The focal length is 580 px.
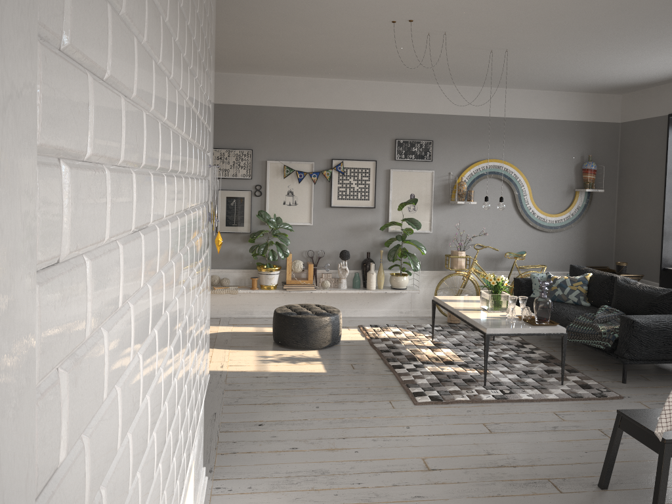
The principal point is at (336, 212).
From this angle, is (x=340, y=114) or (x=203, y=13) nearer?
(x=203, y=13)

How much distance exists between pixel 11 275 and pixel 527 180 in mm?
7726

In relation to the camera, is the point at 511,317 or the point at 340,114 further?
the point at 340,114

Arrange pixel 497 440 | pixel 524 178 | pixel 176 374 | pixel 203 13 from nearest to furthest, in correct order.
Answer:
pixel 176 374, pixel 203 13, pixel 497 440, pixel 524 178

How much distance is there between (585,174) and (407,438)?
16.9ft

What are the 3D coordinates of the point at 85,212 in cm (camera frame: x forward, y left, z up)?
(73, 32, 0)

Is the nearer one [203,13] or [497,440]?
[203,13]

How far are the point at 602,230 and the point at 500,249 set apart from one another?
58.2 inches

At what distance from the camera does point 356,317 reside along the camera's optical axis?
7.35 m

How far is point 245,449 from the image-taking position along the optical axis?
361 centimetres

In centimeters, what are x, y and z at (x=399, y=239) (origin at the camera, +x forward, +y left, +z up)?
(708, -78, -34)

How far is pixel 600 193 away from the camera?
7.85 m

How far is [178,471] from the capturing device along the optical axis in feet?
6.02

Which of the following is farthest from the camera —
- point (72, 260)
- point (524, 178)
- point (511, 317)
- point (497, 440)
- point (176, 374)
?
point (524, 178)

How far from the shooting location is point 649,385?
16.6ft

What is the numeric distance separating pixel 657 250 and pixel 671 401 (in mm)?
5092

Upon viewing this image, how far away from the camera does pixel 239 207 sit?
23.4ft

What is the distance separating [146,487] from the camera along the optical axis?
1228mm

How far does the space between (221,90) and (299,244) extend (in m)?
2.12

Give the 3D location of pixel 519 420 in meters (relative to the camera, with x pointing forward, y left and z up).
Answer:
(4.19, -1.32, -1.51)

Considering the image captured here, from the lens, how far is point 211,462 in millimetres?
3437

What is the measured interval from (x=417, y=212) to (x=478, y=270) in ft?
3.55

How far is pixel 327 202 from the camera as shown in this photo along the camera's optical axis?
288 inches
